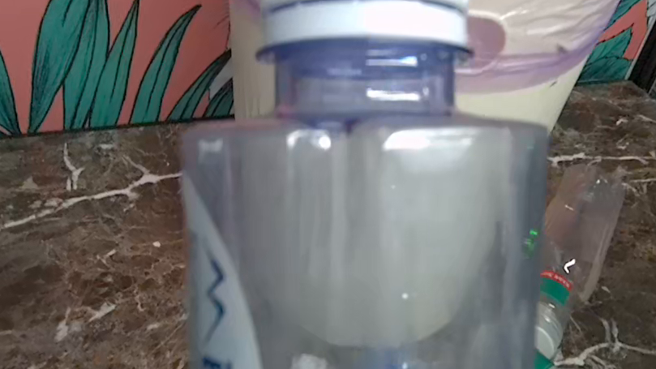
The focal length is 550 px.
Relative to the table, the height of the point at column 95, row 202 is 0.0 centimetres.
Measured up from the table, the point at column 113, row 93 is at 1.9 centimetres.
